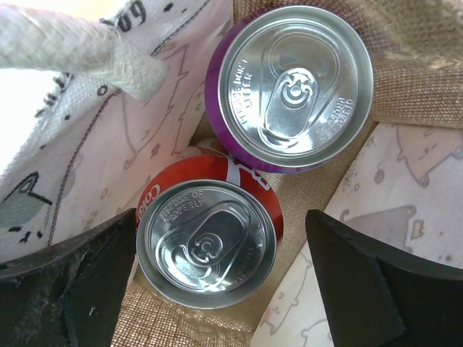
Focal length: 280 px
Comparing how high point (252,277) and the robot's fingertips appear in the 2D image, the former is lower.
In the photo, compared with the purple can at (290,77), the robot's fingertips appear lower.
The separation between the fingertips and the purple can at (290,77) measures 7.9 cm.
